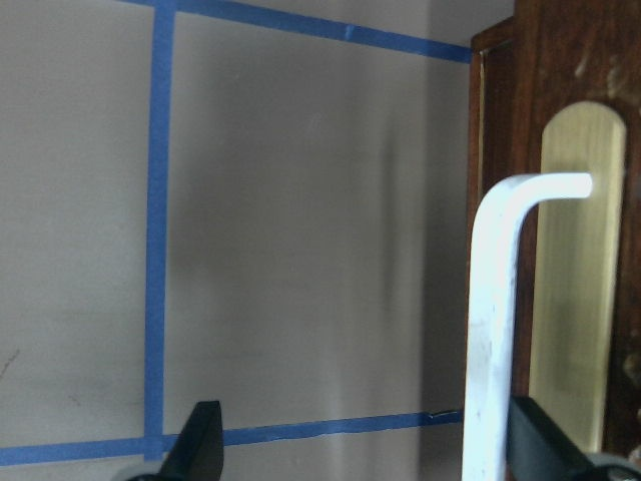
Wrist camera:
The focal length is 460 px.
- If you measured straight from the point at <78, 221> to the white bar handle at <492, 332> with a ruler, what would you get? Round it.
- 21 cm
- Estimate depth: the white bar handle at <492, 332>. Round it.
- 14 cm
- Check whether the point at <572, 227> lies at a greater depth than the point at <78, 221>.
- No
- Camera-to-point at <461, 80> range? Round it.
- 30 cm
- Report the depth value at the point at <21, 391>. Round it.
- 24 cm
